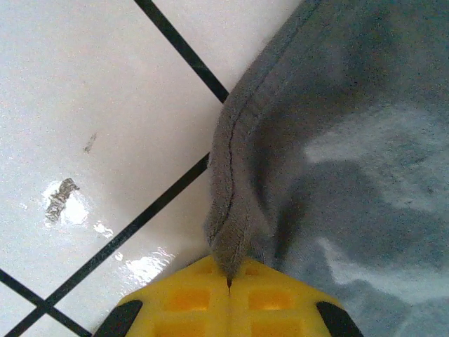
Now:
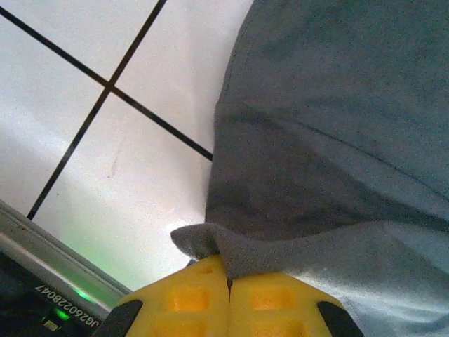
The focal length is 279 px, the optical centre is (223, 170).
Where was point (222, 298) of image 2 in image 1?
on the gripper
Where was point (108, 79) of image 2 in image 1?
out of view
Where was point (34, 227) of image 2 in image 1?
out of view
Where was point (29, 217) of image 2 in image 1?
out of view
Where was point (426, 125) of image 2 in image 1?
out of view
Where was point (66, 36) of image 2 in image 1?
out of view
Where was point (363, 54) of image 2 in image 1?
out of view
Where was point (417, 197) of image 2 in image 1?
out of view
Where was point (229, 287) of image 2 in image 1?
on the gripper
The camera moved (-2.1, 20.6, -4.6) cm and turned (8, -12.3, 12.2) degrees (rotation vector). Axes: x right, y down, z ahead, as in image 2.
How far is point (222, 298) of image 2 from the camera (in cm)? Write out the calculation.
Same point in image 1: it moves with the camera, so can't triangulate
Depth ≈ 6.6 cm
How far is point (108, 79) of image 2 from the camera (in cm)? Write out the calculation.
Same point in image 1: out of view, so can't triangulate
Depth ≈ 16.1 cm
